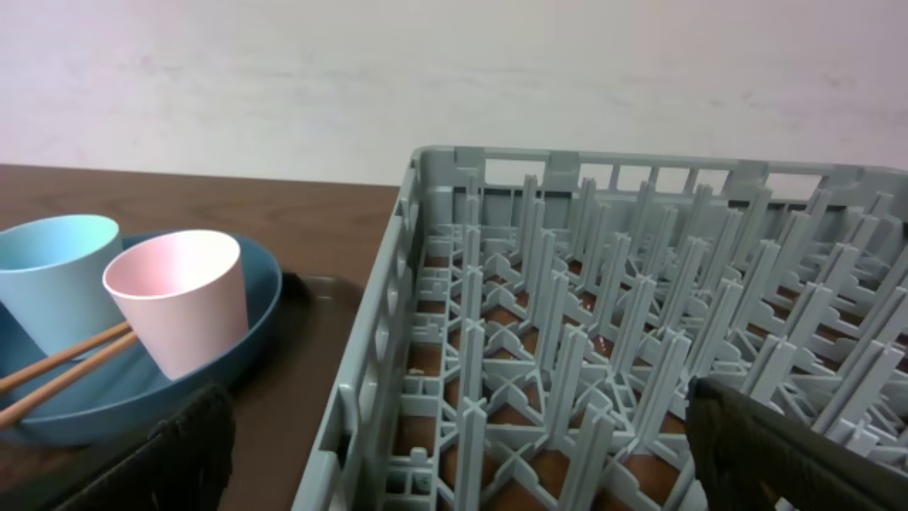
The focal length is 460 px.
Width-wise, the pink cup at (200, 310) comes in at 7.2 cm.
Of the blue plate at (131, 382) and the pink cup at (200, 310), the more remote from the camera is the blue plate.
